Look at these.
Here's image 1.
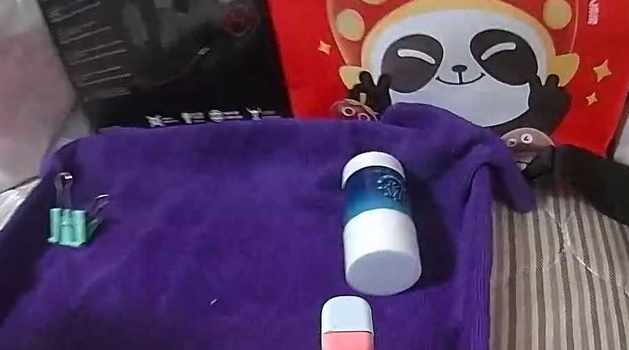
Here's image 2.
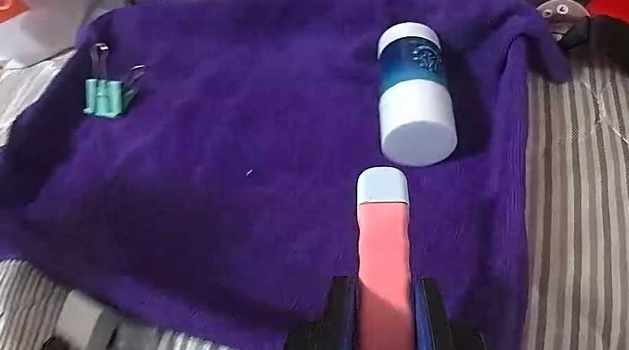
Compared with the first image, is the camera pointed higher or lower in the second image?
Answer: lower
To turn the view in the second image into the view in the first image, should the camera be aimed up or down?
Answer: up
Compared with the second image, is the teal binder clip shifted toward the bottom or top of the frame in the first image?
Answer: bottom
